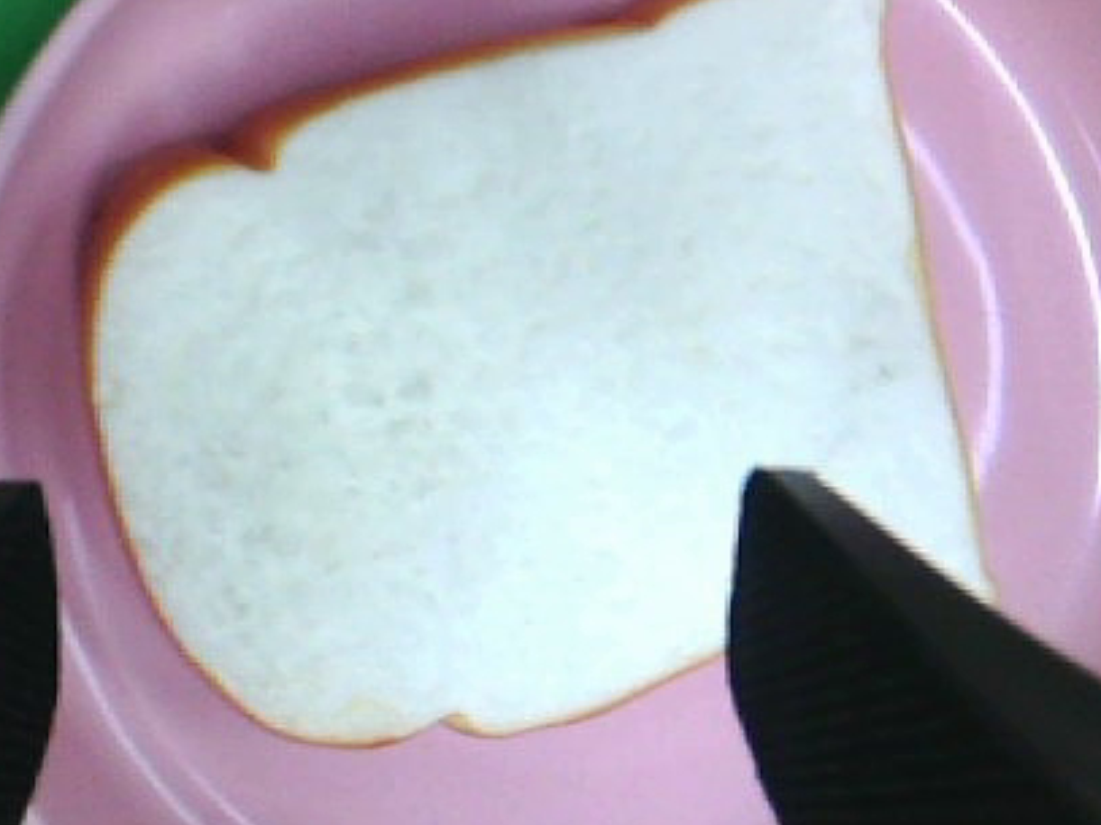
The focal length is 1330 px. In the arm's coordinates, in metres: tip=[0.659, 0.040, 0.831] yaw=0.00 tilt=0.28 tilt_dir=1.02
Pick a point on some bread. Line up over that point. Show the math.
Bread: at (458, 339)
Where the gripper would land: (303, 370)
Gap right in the image ≈ 0.023 m
Gap up in the image ≈ 0.004 m
Image right, in the arm's axes = (cos(yaw), sin(yaw)) = (cos(0.00), sin(0.00)) = (1.000, 0.000)
Image up, in the arm's axes = (-sin(yaw), cos(yaw)) = (0.000, 1.000)
Move = gap right × image right + gap up × image up = 0.023 × (1.000, 0.000) + 0.004 × (0.000, 1.000) = (0.023, 0.004) m
Goal = tip + move = (0.659, 0.040) + (0.023, 0.004) = (0.682, 0.044) m
Distance to move = √(0.023² + 0.004²) = 0.023 m
Lined up to begin with (within 0.02 m)? 0.023 ≥ 0.02, so no
